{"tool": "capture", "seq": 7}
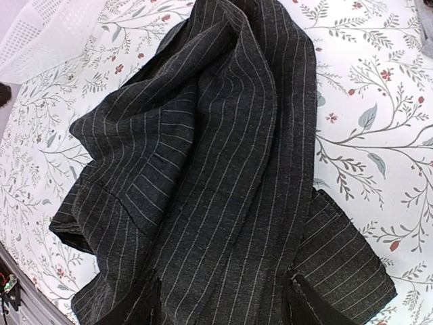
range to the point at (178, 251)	17 cm.
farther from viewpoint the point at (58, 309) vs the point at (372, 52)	The point at (58, 309).
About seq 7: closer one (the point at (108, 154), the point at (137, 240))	The point at (137, 240).
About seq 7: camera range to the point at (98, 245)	16 cm.
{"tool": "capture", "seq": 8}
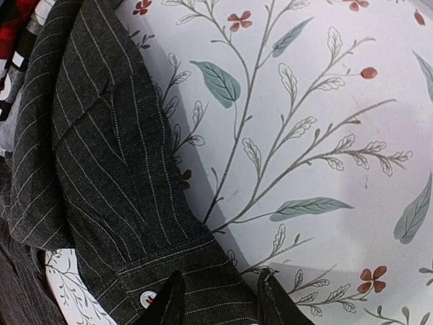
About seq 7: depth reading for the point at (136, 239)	16 cm.
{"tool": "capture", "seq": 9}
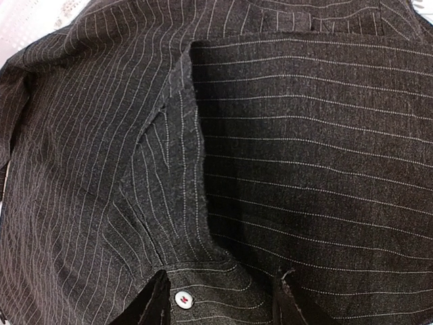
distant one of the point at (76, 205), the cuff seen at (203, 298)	The point at (76, 205).
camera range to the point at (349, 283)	9 cm.
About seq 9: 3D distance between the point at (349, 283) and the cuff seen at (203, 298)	7 cm.
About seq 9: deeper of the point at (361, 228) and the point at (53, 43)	The point at (53, 43).
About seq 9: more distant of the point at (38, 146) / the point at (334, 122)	The point at (38, 146).
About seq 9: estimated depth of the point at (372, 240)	9 cm.
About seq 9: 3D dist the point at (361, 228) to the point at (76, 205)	22 cm.
